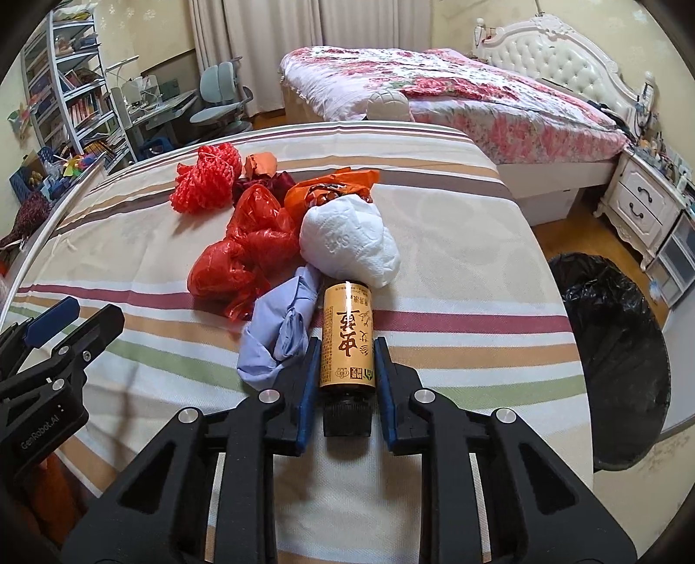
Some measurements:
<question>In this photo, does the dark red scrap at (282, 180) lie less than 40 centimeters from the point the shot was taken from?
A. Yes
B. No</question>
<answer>A.</answer>
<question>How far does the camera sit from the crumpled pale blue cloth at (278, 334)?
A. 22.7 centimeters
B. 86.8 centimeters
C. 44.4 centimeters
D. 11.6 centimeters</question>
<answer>D.</answer>
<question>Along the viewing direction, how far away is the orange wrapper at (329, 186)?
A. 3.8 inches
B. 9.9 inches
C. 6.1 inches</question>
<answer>C.</answer>
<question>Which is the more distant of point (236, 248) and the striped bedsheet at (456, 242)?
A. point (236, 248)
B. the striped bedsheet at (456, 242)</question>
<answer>B.</answer>
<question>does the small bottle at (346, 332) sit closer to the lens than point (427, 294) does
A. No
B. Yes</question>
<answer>B.</answer>
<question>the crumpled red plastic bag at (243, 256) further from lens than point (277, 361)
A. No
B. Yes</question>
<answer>B.</answer>
